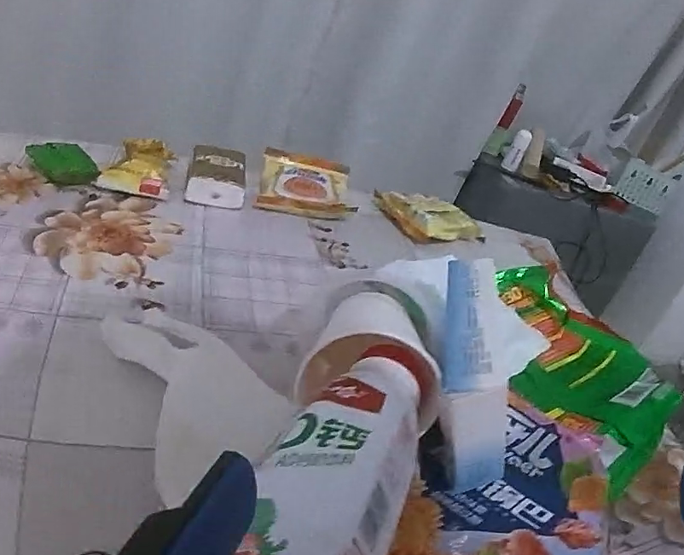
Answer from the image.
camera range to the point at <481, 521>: 245 mm
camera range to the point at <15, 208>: 379 mm
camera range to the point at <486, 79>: 1086 mm
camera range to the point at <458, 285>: 310 mm
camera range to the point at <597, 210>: 1176 mm
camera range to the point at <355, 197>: 577 mm
